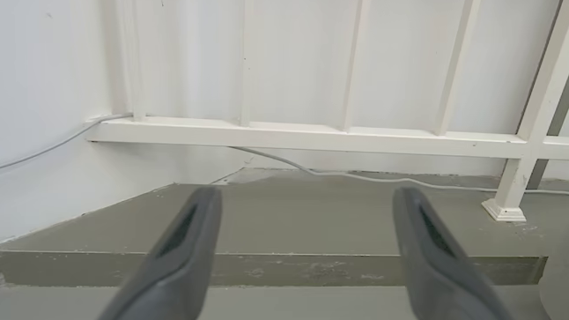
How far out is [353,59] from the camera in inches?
31.08

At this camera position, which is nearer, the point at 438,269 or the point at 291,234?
the point at 438,269

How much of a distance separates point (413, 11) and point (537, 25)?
11.91 inches

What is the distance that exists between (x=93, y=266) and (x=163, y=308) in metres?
0.762

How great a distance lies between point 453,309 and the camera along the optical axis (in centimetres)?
7.0

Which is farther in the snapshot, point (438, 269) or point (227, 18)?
point (227, 18)

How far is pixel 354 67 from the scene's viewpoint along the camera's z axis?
2.606ft

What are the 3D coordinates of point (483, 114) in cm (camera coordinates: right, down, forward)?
(50.9, -11.8, 109.7)

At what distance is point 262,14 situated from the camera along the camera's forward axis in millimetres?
967

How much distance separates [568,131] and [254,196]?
2.681ft

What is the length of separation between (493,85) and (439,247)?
3.663 ft

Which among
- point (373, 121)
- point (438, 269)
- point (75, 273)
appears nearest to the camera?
point (438, 269)

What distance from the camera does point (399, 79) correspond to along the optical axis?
1050mm

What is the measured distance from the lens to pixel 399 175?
1.084 metres

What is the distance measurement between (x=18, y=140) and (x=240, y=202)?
1.388ft

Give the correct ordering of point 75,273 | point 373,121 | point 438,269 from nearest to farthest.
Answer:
point 438,269 → point 75,273 → point 373,121

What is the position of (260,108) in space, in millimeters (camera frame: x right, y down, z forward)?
(-58, -125, 1060)

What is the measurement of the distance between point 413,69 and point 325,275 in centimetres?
55.0

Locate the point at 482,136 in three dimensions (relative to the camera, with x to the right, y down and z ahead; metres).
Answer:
(0.402, -0.049, 0.870)

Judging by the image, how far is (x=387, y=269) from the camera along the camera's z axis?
804 mm

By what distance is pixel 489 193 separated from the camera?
104.0 cm

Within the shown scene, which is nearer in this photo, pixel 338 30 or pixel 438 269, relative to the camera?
pixel 438 269

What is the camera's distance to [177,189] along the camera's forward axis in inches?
37.56
